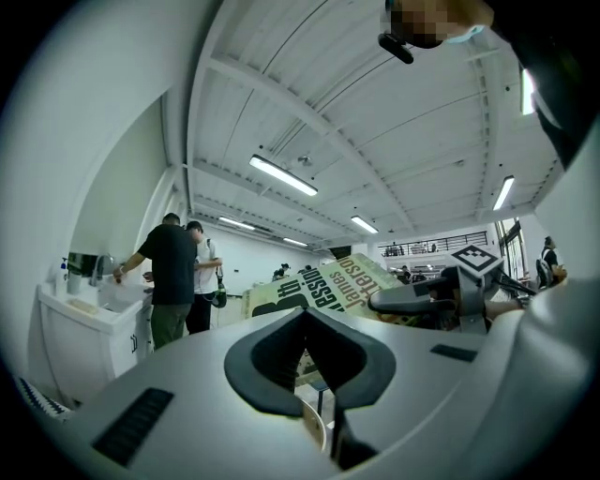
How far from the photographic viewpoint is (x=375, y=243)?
14.921 feet

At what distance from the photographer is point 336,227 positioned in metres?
4.334

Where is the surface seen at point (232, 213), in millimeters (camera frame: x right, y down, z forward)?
(-2243, -824, 3957)

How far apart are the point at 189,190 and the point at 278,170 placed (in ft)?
8.145

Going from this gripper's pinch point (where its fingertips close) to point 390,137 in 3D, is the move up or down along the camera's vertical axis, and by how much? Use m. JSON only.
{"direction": "up", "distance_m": 1.357}

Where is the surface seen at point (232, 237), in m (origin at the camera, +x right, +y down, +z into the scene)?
(-2.616, -0.103, 4.659)

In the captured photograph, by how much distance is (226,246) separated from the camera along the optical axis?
4.538 m

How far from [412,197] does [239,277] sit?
215.57 inches

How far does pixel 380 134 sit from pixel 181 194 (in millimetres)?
3999

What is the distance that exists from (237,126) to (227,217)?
318.5 centimetres

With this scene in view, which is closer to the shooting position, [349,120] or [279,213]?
[349,120]

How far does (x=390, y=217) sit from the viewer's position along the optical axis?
3458 mm

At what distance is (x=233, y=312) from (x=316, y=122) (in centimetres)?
413.1

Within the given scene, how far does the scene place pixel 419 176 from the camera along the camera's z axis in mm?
1941

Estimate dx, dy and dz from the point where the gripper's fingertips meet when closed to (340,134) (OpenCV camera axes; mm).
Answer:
(407, -1345, 1360)

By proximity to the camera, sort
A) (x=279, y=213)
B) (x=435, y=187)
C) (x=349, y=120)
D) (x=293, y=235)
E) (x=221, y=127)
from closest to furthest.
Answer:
1. (x=349, y=120)
2. (x=221, y=127)
3. (x=435, y=187)
4. (x=279, y=213)
5. (x=293, y=235)

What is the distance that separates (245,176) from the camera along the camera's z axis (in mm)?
2528

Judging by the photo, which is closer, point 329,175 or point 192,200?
point 329,175

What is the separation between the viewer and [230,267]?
4.524 m

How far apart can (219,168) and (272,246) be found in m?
3.445

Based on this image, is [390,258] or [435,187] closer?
[435,187]

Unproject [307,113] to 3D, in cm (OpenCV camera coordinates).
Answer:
(0.4, -123.2, 111.0)

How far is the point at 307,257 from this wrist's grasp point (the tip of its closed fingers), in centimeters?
581.6

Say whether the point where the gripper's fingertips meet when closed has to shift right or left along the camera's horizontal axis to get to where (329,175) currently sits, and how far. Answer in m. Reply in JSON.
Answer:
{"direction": "right", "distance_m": 0.390}

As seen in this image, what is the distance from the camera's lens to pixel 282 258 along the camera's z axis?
17.733 ft

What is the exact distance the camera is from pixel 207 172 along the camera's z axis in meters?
2.117

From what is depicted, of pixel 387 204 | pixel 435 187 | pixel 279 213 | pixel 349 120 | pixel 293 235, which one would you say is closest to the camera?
pixel 349 120
